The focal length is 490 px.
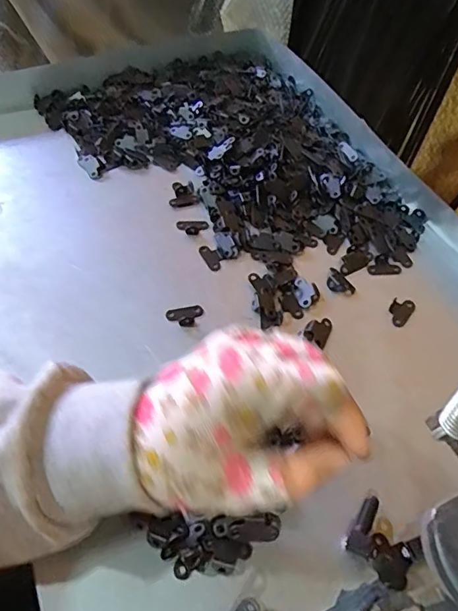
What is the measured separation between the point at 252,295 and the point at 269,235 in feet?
0.22

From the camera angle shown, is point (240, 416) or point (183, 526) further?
point (183, 526)

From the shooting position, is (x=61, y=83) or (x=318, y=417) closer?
(x=318, y=417)

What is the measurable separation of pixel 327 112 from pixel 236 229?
21.1 cm

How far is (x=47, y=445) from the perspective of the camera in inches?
9.38

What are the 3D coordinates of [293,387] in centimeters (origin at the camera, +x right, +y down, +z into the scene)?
(2.8, 3.6, 21.9)

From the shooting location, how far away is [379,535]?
30.3cm

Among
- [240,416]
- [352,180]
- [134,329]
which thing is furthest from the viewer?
[352,180]

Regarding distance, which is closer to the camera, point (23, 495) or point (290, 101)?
point (23, 495)

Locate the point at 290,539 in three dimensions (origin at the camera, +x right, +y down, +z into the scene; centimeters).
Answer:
(3.6, 13.7, 29.9)

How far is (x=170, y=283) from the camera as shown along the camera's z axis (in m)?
0.41

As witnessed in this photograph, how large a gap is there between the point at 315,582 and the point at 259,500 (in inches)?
3.93

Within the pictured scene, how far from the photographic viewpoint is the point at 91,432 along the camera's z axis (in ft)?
0.77

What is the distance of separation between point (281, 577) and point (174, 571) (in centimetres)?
6.1

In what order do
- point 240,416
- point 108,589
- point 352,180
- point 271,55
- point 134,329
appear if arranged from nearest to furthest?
1. point 240,416
2. point 108,589
3. point 134,329
4. point 352,180
5. point 271,55

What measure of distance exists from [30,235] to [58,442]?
25.7 cm

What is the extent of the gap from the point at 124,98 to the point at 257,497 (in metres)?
0.46

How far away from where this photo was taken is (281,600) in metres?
0.28

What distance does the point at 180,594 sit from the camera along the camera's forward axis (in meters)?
0.28

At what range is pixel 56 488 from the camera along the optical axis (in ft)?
0.78

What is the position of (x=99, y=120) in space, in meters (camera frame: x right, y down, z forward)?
(-0.142, -0.204, 0.523)

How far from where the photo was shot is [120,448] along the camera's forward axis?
0.23m

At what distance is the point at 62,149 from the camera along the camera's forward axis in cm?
50.2
